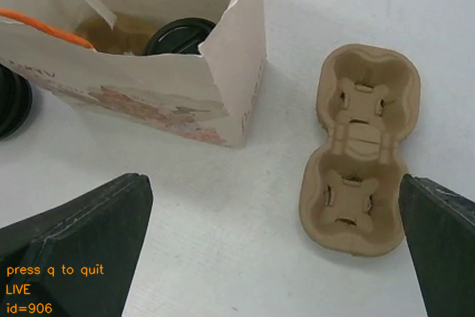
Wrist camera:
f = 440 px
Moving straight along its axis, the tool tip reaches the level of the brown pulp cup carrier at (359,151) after 6.3 inches.
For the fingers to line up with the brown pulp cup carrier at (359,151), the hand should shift 3.4 inches to the right.
